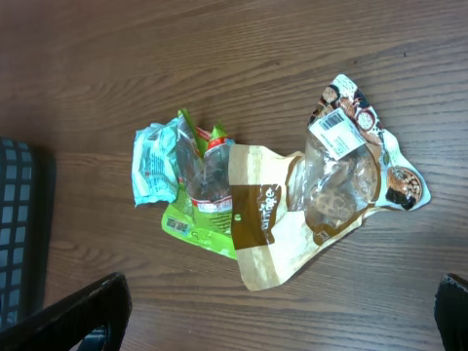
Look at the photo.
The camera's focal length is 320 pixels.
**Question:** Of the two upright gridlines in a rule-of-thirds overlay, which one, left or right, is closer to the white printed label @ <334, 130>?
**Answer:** Right.

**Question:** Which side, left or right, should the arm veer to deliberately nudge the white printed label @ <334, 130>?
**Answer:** Right.

